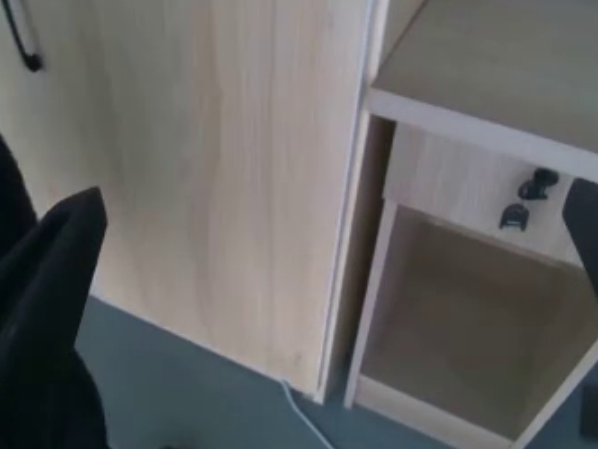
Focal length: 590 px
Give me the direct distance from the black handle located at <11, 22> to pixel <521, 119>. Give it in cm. About 54.8 centimetres
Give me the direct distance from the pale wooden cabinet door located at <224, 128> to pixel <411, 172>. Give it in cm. About 21.2 centimetres
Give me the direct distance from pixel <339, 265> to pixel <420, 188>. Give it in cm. About 17.2 centimetres
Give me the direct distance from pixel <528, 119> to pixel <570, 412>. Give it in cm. About 78.1 centimetres
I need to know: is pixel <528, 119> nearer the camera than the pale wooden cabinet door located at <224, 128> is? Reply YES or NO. YES
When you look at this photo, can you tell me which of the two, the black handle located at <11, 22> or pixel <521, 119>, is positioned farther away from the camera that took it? The black handle located at <11, 22>
